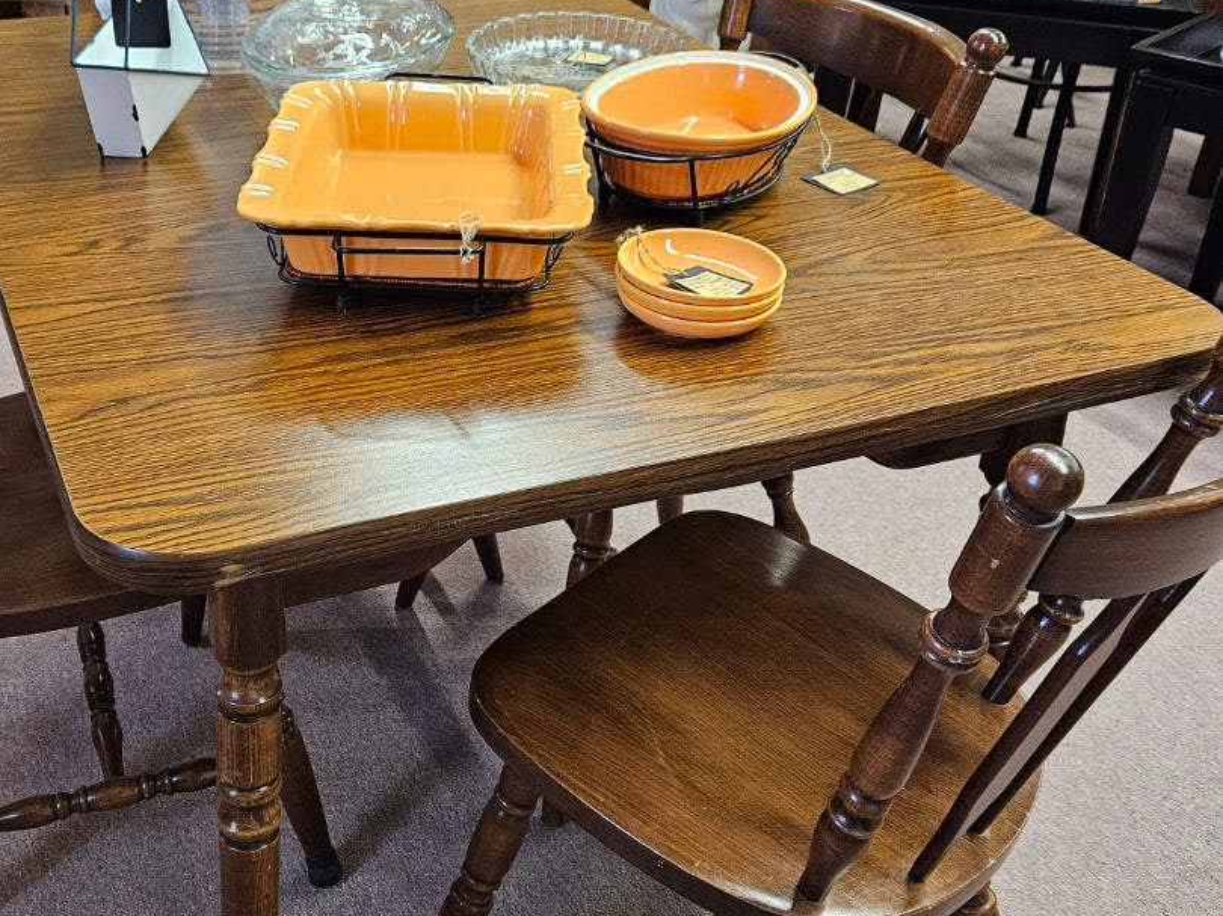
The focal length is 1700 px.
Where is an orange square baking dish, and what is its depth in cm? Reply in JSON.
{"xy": [418, 183], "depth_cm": 151.0}
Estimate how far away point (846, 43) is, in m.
1.850
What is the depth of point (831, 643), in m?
1.521
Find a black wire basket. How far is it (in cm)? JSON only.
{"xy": [696, 172], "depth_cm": 151.0}
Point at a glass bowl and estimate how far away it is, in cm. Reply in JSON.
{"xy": [566, 46], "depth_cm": 181.5}
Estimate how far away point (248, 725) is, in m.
1.299
